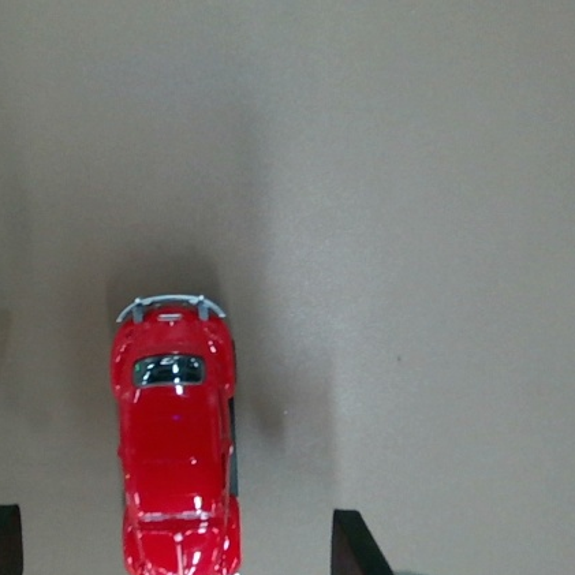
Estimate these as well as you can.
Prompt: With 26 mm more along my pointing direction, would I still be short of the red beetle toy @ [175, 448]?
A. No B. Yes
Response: A. No

